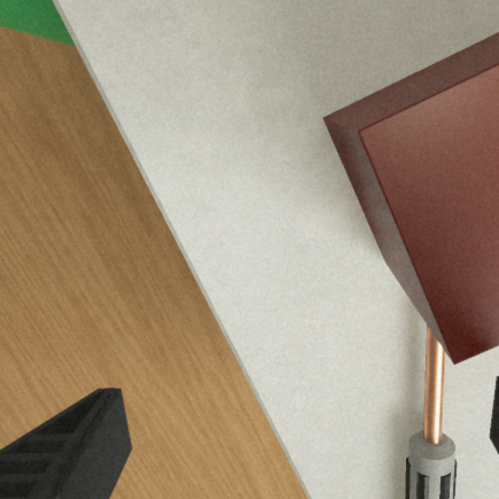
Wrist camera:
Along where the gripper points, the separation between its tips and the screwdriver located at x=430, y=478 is 5.1 centimetres.
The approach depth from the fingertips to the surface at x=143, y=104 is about 6.7 centimetres.
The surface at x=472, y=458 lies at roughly 19.1 centimetres from the camera.
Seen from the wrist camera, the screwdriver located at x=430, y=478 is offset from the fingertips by 4.3 centimetres right.
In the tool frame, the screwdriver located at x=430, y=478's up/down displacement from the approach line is 6.6 centimetres down.
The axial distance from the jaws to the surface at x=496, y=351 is 7.0 centimetres.
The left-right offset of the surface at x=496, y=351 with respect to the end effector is 6.7 centimetres right.
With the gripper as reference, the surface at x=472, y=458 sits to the right.
